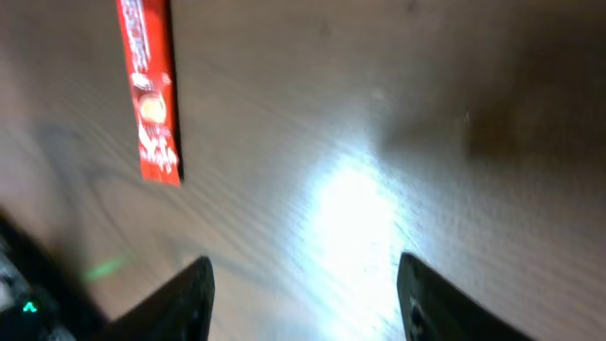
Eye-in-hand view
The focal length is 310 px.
- camera to the spot at <380, 204> distance pls
(Unit: centimetres)
- Approx. 14.5 cm.
- Is the spot at <269, 281> more remote from the camera than the spot at <109, 72>?
- No.
- delta depth the spot at <47, 254> vs the spot at <580, 224> in centimetres?
- Approx. 26.7 cm.
- Say whether the spot at <470, 177> sits closer to the lens than the spot at <29, 156> does.
- Yes.
